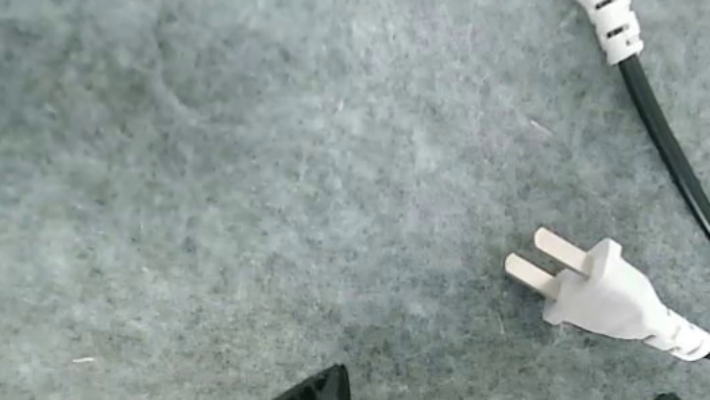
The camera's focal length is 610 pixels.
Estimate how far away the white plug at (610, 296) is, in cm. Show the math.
Physical span ~ 2.0 cm
Endpoints: (600, 333), (622, 254)
Apparent span = sqrt((622 - 600)**2 + (333 - 254)**2) = 82 px
Distance = focal length * physical span / apparent span = 610 * 2.0 / 82 = 14.9 cm
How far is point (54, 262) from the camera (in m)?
0.132
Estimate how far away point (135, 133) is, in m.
0.135
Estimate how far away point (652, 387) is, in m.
0.162
